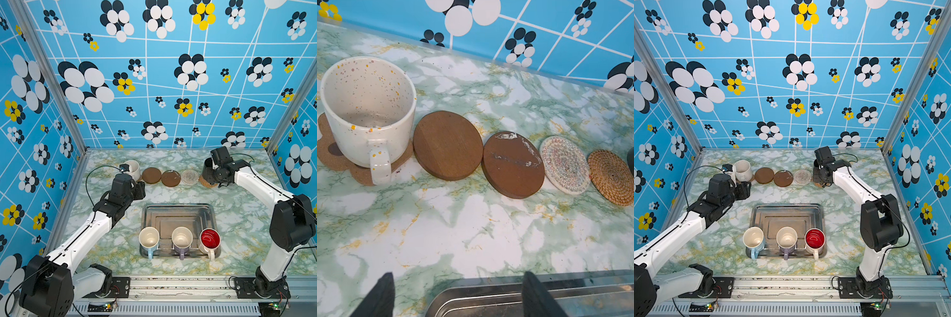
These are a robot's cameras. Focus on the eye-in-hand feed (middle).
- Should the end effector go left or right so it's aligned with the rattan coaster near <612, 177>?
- Right.
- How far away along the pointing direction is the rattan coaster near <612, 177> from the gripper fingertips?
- Approx. 282 mm.
